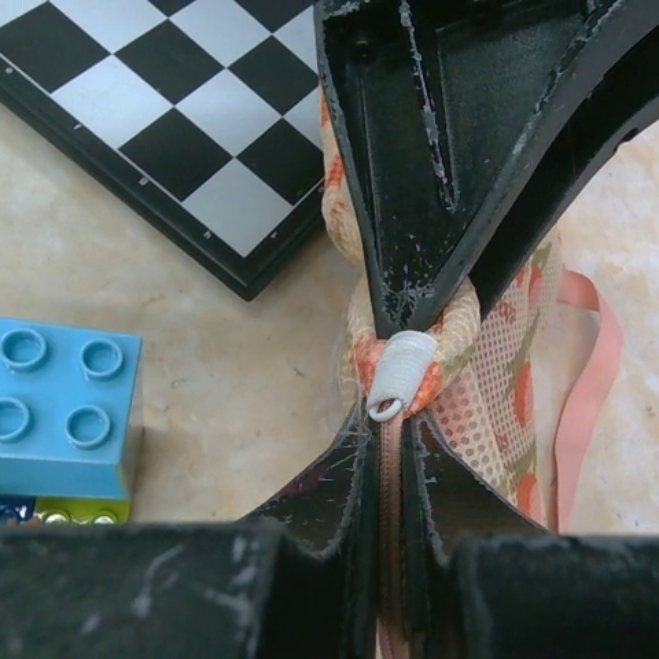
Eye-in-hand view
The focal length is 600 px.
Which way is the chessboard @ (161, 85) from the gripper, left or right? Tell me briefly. Left, as far as I can tell.
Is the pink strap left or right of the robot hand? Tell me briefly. I'd say right.
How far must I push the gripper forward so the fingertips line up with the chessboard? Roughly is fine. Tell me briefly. About 7 in, forward only.
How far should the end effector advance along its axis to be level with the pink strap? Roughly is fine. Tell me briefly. 7 in ahead.
